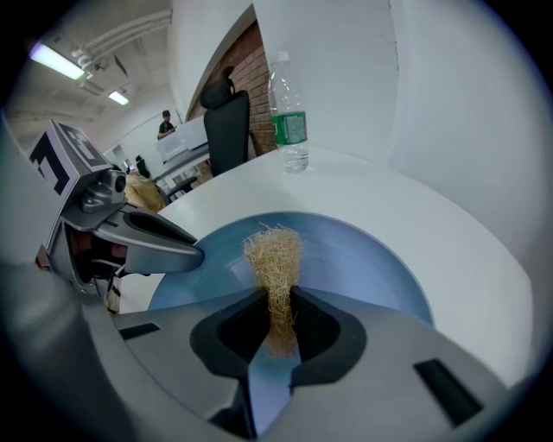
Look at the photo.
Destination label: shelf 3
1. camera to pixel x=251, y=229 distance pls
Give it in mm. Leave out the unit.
147
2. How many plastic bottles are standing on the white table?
Just one
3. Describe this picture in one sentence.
A gripper holds a bundle of tan, straw-like fibres over a blue round surface on a white table, with a clear plastic bottle and an office area behind it.
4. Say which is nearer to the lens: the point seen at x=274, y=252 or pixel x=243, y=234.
point seen at x=274, y=252
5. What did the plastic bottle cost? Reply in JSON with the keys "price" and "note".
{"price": null, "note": "The photo doesn't show what the bottle cost, so I can't tell."}
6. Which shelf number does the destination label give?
The destination label gives shelf 3.
